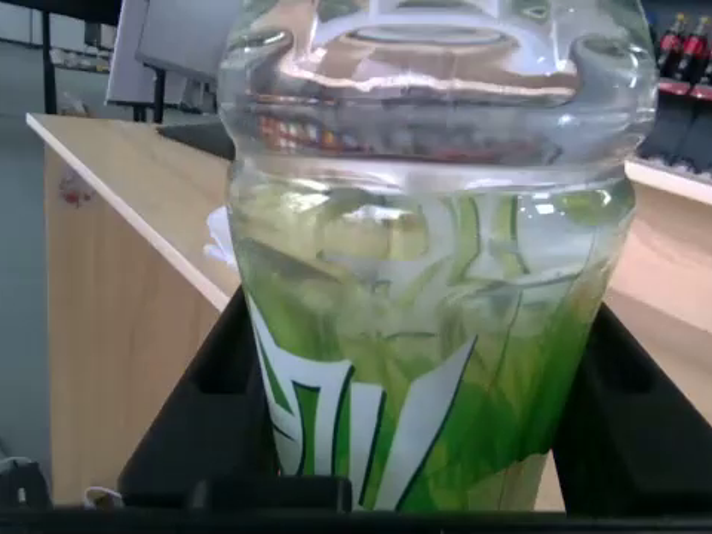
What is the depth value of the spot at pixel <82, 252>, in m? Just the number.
0.985
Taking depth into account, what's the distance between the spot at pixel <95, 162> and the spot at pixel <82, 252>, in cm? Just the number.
32.5
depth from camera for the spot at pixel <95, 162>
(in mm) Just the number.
732
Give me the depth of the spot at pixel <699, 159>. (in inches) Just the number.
69.1
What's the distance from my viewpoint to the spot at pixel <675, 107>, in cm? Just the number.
177.6
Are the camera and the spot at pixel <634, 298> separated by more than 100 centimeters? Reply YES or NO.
NO
